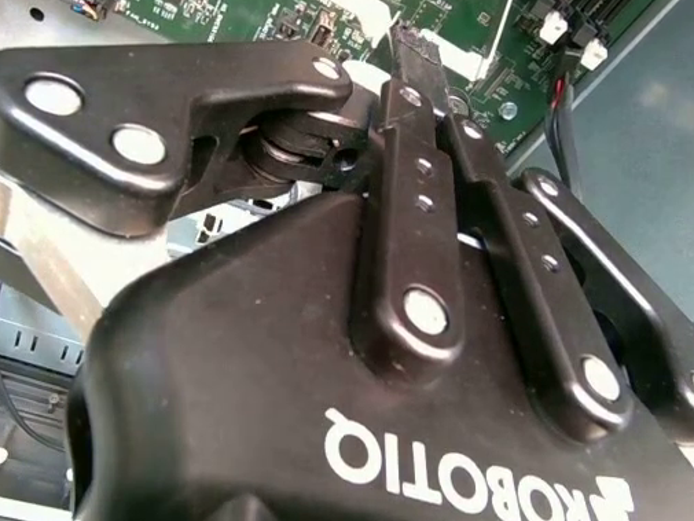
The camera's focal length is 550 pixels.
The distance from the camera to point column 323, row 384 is 2.8 inches.
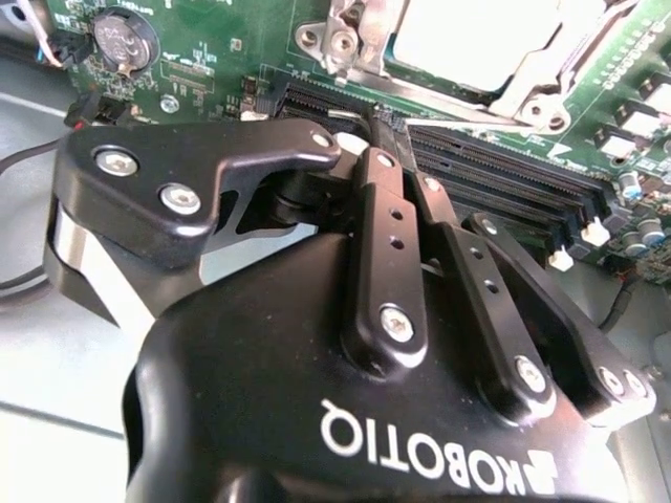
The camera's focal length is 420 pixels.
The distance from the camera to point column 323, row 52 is 5.3 inches.
